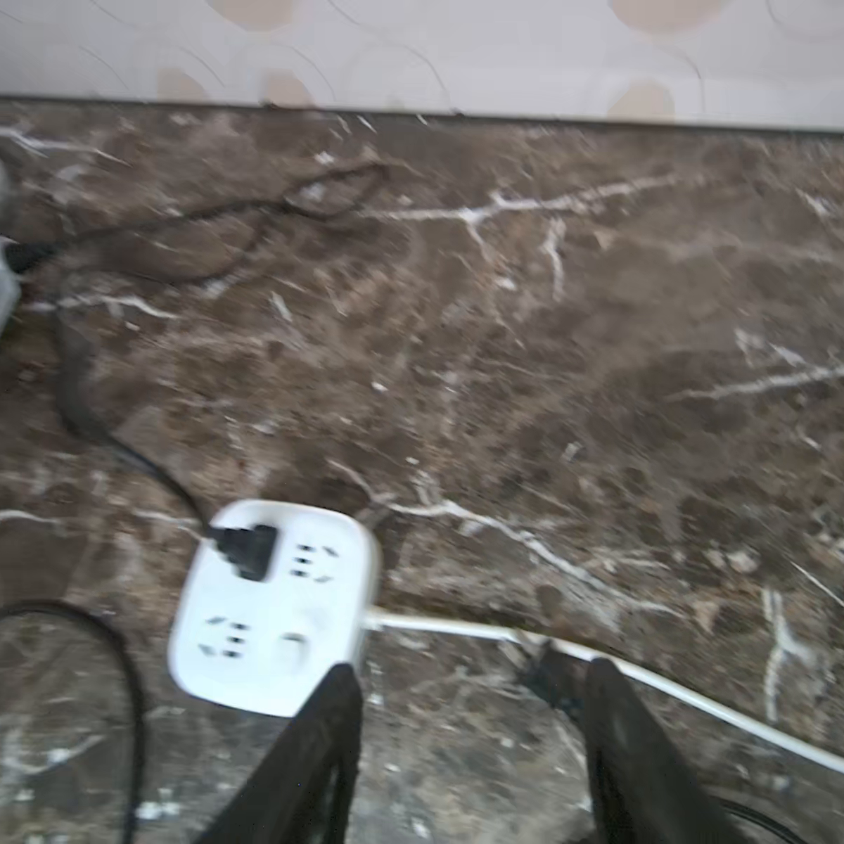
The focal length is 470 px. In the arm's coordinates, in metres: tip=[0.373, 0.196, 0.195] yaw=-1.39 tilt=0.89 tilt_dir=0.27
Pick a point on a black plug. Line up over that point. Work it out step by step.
Black plug: at (244, 543)
Spot straight below the gripper: (507, 665)
Offset right in the image ≈ -0.141 m
Offset up in the image ≈ 0.056 m
Image right, in the arm's axes = (cos(yaw), sin(yaw)) = (cos(-1.39), sin(-1.39)) = (0.180, -0.984)
Image up, in the arm's axes = (-sin(yaw), cos(yaw)) = (0.984, 0.180)
Move = offset right · image right + offset up · image up = -0.141 · (0.180, -0.984) + 0.056 · (0.984, 0.180) = (0.030, 0.149) m
New position = tip + move = (0.373, 0.196) + (0.030, 0.149) = (0.403, 0.345) m
Length of the move = √(0.030² + 0.149²) = 0.152 m
Lined up before moving (within 0.02 m)? 0.152 ≥ 0.02, so no
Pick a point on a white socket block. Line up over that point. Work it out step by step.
White socket block: at (258, 637)
Spot straight below the gripper: (507, 665)
Offset right in the image ≈ -0.129 m
Offset up in the image ≈ 0.011 m
Image right, in the arm's axes = (cos(yaw), sin(yaw)) = (cos(-1.39), sin(-1.39)) = (0.180, -0.984)
Image up, in the arm's axes = (-sin(yaw), cos(yaw)) = (0.984, 0.180)
Move = offset right · image right + offset up · image up = -0.129 · (0.180, -0.984) + 0.011 · (0.984, 0.180) = (-0.012, 0.129) m
New position = tip + move = (0.373, 0.196) + (-0.012, 0.129) = (0.361, 0.325) m
Length of the move = √((-0.012)² + 0.129²) = 0.130 m
Lined up before moving (within 0.02 m)? 0.130 ≥ 0.02, so no
